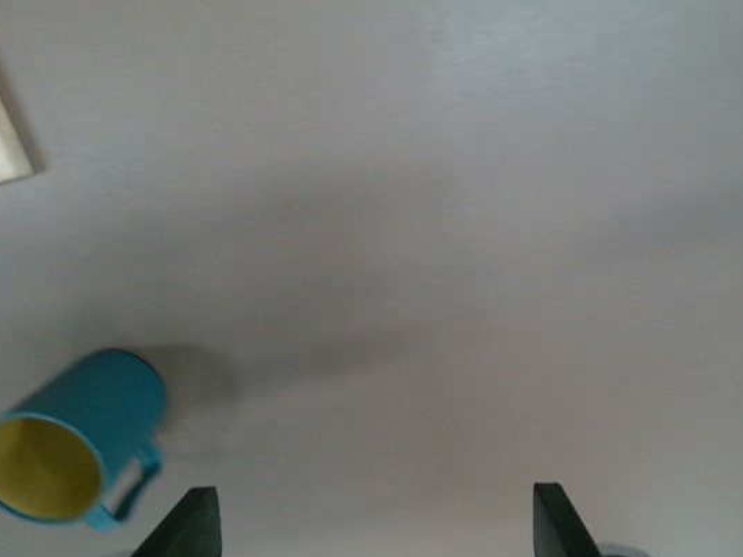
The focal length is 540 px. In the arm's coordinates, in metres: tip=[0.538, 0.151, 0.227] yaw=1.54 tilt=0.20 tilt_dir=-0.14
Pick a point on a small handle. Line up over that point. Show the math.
Small handle: at (101, 519)
Spot straight below the gripper: (401, 284)
Offset right in the picture ≈ -0.208 m
Offset up in the picture ≈ -0.147 m
Picture right, in the arm's axes = (cos(yaw), sin(yaw)) = (cos(1.54), sin(1.54)) = (0.031, 1.000)
Picture up, in the arm's axes = (-sin(yaw), cos(yaw)) = (-1.000, 0.031)
Move = offset right × picture right + offset up × picture up = -0.208 × (0.031, 1.000) + (-0.147) × (-1.000, 0.031) = (0.141, -0.213) m
Goal = tip + move = (0.538, 0.151) + (0.141, -0.213) = (0.679, -0.062) m
Length of the move = √(0.141² + (-0.213)²) = 0.255 m
Already lined up (within 0.02 m)? 0.255 ≥ 0.02, so no
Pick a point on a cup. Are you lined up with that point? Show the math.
Cup: at (48, 459)
Spot straight below the gripper: (401, 284)
Offset right in the picture ≈ -0.238 m
Offset up in the picture ≈ -0.103 m
Picture right, in the arm's axes = (cos(yaw), sin(yaw)) = (cos(1.54), sin(1.54)) = (0.031, 1.000)
Picture up, in the arm's axes = (-sin(yaw), cos(yaw)) = (-1.000, 0.031)
Move = offset right × picture right + offset up × picture up = -0.238 × (0.031, 1.000) + (-0.103) × (-1.000, 0.031) = (0.096, -0.241) m
Goal = tip + move = (0.538, 0.151) + (0.096, -0.241) = (0.634, -0.090) m
Length of the move = √(0.096² + (-0.241)²) = 0.259 m
Lined up (within 0.02 m)? 0.259 ≥ 0.02, so no
